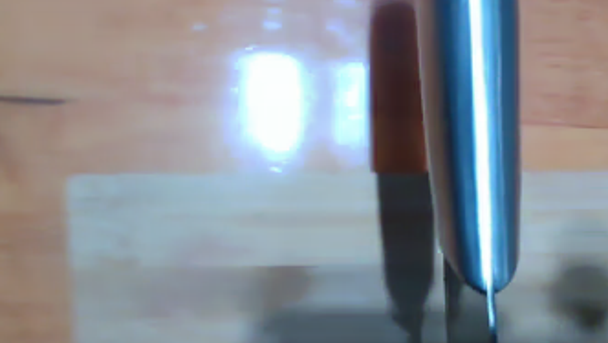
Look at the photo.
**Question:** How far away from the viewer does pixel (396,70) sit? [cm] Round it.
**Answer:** Around 34 cm.

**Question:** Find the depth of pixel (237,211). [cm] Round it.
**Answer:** Around 32 cm.

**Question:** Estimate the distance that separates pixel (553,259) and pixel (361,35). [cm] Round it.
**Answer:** Around 12 cm.

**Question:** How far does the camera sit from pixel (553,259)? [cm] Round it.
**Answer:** Around 32 cm.

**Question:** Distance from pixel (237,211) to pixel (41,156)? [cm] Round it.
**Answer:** Around 8 cm.

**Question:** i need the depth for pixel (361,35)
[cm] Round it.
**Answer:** Around 34 cm.

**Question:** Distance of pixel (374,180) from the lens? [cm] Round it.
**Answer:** Around 32 cm.

